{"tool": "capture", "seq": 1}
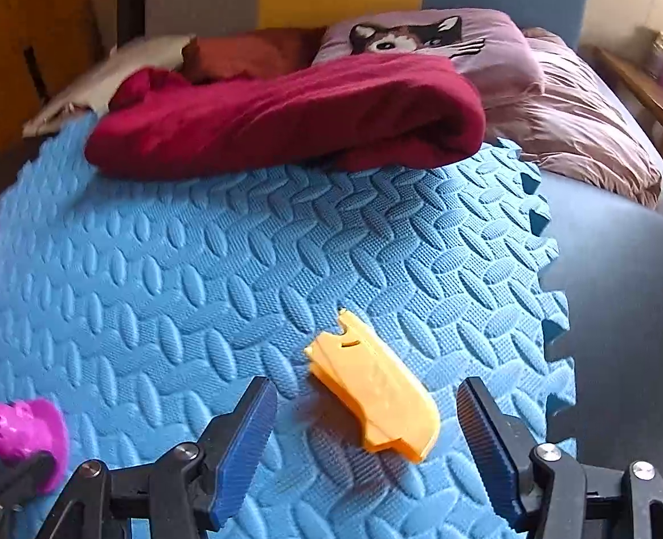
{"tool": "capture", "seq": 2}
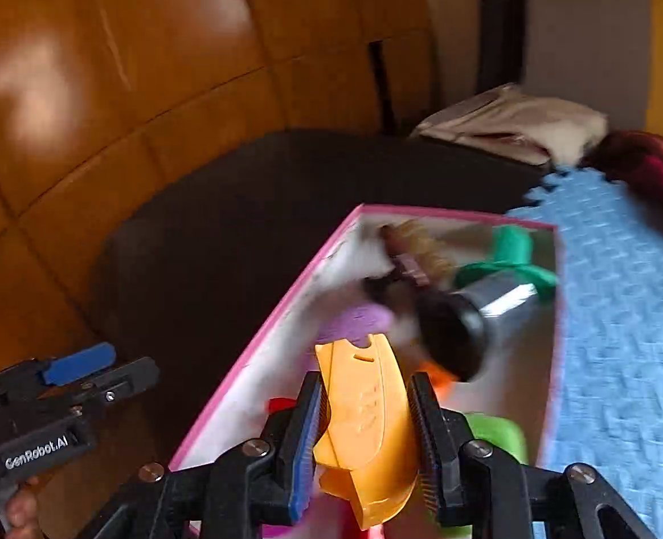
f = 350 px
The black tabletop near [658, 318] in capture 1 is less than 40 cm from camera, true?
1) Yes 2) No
1)
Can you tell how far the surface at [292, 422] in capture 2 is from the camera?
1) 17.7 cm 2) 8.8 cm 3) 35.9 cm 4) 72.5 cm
2)
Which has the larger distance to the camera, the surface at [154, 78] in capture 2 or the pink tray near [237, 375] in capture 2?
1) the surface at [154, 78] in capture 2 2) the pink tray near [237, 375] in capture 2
1)
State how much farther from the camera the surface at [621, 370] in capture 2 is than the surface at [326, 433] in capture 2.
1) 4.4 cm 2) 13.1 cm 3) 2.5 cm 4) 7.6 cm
4)
